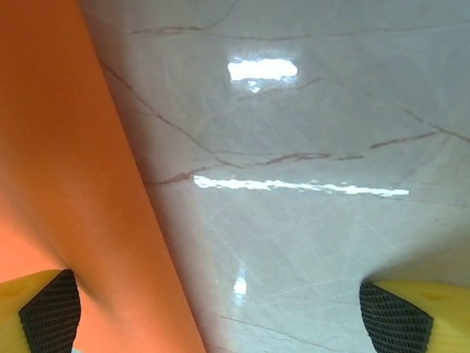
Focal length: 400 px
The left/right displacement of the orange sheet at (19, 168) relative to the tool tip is 4.0cm left.
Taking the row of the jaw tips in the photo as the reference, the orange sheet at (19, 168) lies above it.
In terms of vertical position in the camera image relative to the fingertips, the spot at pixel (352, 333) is further down.
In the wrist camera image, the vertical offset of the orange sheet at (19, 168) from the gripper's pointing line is 3.4cm up.
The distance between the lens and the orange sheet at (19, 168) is 7.5cm.
